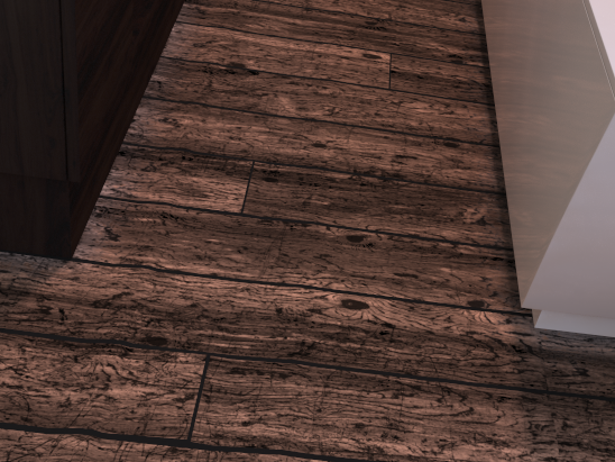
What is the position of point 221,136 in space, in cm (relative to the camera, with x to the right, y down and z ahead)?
(-20, -22, 234)

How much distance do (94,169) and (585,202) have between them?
1.00m

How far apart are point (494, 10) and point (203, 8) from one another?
0.83 m

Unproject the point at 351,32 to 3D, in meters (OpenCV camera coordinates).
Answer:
(0.13, -0.57, 2.84)

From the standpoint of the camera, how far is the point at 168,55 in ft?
8.55

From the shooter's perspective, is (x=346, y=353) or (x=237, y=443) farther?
(x=346, y=353)

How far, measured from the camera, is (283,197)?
2176 millimetres

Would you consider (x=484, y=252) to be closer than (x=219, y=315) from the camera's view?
No

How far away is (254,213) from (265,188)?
0.09m

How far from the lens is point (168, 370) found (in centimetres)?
175

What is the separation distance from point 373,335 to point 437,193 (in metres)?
0.50

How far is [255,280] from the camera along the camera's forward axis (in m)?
1.96

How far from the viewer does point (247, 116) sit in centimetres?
242

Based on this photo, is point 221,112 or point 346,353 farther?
point 221,112

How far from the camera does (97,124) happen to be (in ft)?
6.06

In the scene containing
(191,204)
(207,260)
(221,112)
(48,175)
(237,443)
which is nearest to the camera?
(237,443)

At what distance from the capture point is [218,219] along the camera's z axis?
209cm

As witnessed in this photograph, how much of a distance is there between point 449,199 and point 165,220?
64cm

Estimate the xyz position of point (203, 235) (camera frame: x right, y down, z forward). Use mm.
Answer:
(-208, 9, 2044)

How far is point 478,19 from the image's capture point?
3.02 metres

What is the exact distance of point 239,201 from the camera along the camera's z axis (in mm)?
2146

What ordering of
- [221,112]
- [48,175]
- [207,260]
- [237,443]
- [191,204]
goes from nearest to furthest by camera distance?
1. [237,443]
2. [48,175]
3. [207,260]
4. [191,204]
5. [221,112]

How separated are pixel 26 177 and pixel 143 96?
671 millimetres
